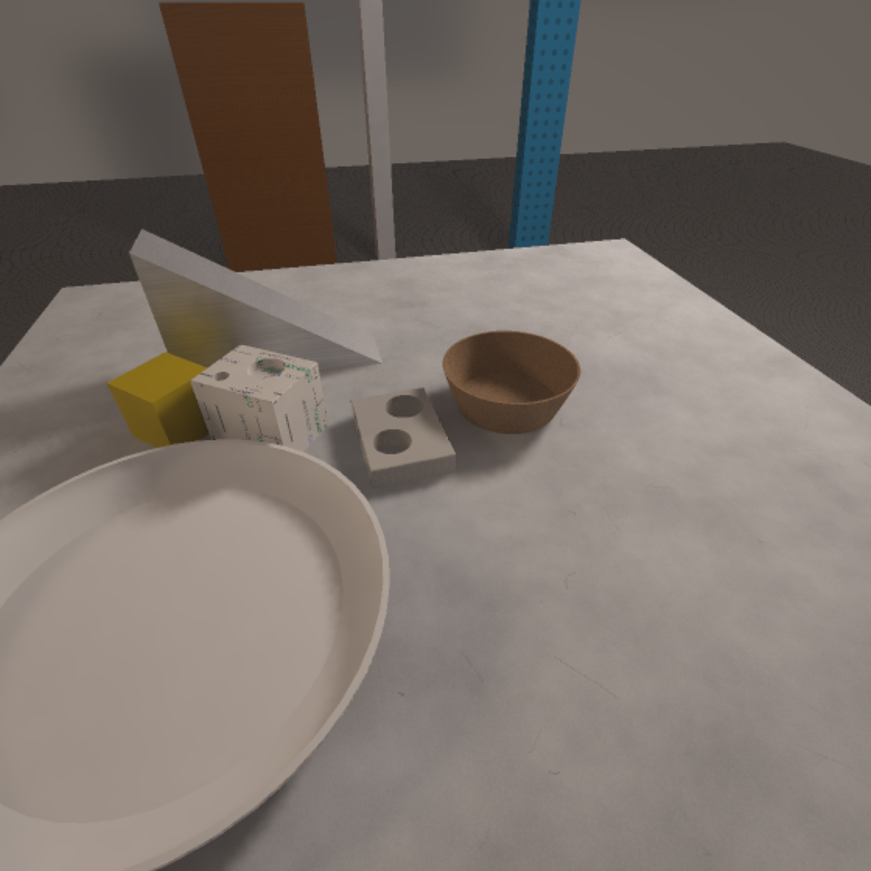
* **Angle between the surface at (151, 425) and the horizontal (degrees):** 90°
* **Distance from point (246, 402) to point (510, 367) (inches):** 8 inches
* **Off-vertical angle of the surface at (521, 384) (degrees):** 90°
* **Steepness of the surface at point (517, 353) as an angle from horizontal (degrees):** 71°
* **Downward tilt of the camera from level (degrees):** 40°
